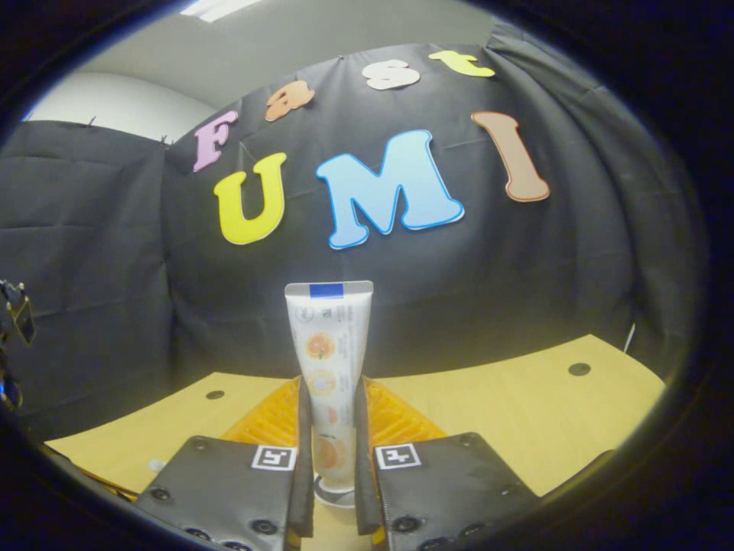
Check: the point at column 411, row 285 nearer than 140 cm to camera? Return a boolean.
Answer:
true
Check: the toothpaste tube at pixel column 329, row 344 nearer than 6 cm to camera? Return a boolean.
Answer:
false
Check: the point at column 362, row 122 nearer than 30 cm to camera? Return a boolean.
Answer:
false
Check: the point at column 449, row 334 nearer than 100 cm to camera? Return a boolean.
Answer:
true
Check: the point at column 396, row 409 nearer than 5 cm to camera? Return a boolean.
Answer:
false
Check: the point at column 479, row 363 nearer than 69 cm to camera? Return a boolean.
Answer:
true
